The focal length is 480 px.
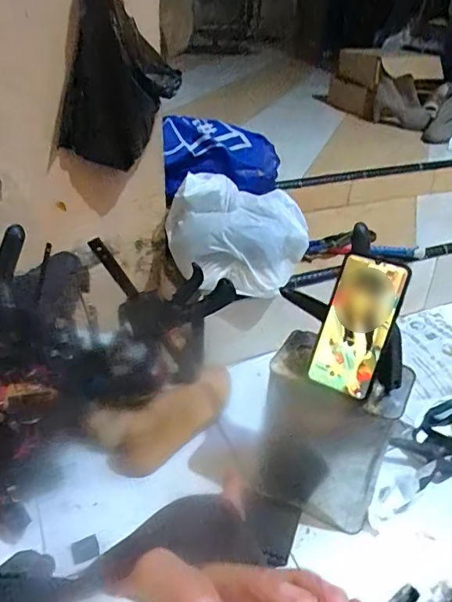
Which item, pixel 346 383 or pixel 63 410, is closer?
pixel 346 383

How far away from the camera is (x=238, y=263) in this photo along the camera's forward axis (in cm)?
85.0

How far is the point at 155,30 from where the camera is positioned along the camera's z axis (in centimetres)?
75.0

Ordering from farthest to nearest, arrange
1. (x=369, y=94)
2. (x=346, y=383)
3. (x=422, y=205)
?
(x=369, y=94) > (x=422, y=205) > (x=346, y=383)

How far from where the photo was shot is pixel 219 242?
81.6 centimetres

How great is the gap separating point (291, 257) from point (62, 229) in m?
0.415

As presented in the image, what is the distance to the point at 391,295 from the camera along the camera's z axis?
54.4 cm

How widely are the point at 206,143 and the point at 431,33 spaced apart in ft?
4.953

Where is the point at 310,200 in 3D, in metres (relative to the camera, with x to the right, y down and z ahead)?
(0.211, -0.252, 1.195)

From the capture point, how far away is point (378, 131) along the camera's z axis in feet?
5.285

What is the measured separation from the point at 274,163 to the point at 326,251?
247 mm

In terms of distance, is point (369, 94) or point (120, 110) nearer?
point (120, 110)

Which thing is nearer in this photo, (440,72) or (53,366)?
(53,366)

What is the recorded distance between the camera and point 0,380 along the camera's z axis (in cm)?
67.8

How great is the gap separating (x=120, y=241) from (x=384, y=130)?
111.5 centimetres

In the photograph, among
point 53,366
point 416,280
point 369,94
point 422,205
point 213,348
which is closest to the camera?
point 53,366

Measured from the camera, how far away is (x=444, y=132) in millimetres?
1559

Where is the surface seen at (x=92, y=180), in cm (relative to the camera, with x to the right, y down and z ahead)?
(-22.8, -20.6, 81.7)

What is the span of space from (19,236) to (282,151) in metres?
1.439

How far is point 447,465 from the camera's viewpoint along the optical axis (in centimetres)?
73.9

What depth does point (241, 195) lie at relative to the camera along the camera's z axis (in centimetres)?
89.1

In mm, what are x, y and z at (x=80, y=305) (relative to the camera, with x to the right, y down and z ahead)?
(-244, 7, 797)

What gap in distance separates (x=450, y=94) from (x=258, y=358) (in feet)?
4.074
